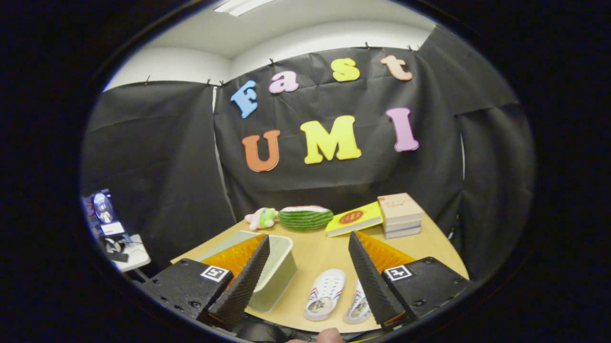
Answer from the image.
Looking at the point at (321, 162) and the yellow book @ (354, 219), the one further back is the point at (321, 162).
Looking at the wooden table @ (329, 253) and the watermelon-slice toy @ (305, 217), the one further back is the watermelon-slice toy.
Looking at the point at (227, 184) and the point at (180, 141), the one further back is the point at (227, 184).
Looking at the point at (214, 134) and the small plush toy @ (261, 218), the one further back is the point at (214, 134).
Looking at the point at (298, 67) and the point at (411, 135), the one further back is the point at (298, 67).
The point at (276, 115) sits 1.205 meters from the camera.
